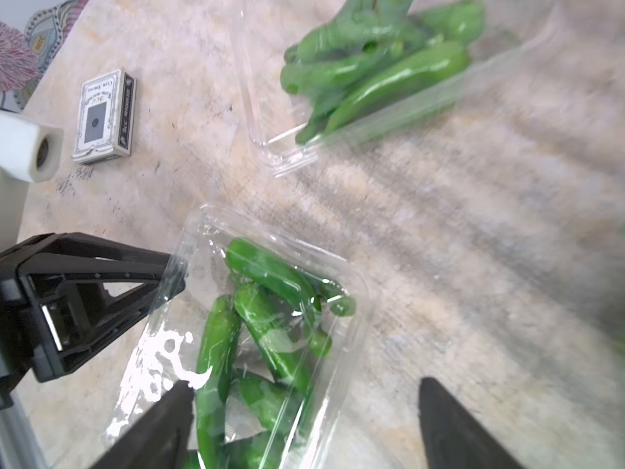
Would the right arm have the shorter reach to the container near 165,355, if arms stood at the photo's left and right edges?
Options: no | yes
no
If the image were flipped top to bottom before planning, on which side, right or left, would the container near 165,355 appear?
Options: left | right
left
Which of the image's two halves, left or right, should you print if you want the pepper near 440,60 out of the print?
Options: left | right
left
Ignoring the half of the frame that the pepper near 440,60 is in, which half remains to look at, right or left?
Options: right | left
left
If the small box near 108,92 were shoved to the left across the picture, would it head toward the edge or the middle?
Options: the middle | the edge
the edge
